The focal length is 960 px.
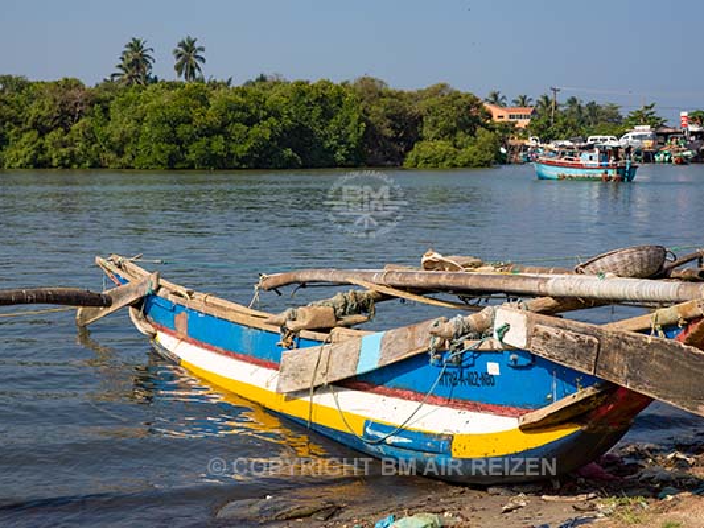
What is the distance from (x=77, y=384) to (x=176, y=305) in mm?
2047

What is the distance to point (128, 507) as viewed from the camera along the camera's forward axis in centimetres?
933

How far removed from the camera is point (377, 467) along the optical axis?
32.6 feet

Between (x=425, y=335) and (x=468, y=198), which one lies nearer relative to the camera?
(x=425, y=335)

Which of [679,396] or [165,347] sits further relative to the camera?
[165,347]

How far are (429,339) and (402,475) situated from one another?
1.73 metres

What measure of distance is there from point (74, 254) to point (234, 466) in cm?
1852

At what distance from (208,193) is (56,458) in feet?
146

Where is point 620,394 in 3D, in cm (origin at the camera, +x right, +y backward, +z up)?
(225, -810, -109)

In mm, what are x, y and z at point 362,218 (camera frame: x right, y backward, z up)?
(460, -41938, 1983)

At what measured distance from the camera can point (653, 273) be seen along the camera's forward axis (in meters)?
9.93

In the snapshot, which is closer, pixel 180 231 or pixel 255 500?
pixel 255 500

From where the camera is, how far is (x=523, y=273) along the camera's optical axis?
32.8 ft

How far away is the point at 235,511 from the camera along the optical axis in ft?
29.7

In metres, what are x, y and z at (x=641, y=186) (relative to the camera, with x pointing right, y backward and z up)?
(20.32, -67.70, 5.43)

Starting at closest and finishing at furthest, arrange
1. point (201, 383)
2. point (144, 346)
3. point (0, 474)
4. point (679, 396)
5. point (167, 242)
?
point (679, 396)
point (0, 474)
point (201, 383)
point (144, 346)
point (167, 242)

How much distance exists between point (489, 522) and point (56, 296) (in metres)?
6.67

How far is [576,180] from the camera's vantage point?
75575mm

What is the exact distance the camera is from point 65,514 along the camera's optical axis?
9154 millimetres

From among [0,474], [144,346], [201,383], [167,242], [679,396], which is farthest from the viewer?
[167,242]

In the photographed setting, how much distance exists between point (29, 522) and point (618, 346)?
5543mm

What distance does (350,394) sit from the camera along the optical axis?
32.1ft

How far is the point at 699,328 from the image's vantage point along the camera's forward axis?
7490 millimetres
